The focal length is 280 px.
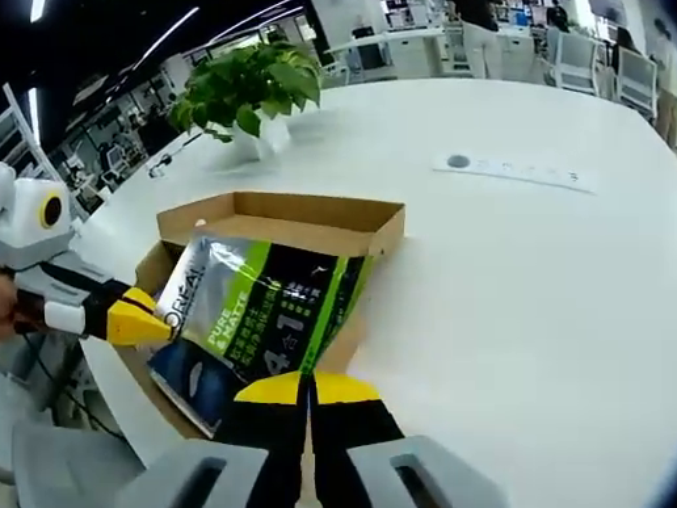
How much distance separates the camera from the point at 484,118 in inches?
19.59

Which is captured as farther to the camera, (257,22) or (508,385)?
(257,22)

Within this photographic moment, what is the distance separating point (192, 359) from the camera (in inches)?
5.92

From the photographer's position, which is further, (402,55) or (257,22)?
(257,22)

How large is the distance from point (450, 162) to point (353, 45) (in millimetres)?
3309

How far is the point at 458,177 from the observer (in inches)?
15.27

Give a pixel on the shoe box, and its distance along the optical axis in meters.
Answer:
(280,223), 0.391 meters

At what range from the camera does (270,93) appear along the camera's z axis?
1.657ft

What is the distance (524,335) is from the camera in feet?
0.692

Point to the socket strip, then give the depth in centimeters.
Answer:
[516, 169], 36.3 centimeters

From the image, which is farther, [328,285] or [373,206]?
[373,206]

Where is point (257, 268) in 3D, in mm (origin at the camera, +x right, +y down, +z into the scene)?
(-47, 9, 158)

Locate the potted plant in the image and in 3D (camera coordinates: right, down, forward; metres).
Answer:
[240,92], at (-0.195, -0.339, 0.479)

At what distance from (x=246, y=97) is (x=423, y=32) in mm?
3088

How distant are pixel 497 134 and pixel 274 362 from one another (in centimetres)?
55.2

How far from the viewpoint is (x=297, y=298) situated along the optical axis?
0.140m

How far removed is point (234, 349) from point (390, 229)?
18.4 centimetres

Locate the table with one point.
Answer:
(543,309)

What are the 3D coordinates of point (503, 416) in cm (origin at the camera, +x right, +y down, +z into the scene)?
(14.2, 13.4, 17.1)

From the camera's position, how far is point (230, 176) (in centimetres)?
63.4

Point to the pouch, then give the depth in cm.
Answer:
(260, 315), 14.5 cm

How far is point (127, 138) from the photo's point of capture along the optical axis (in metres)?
4.386
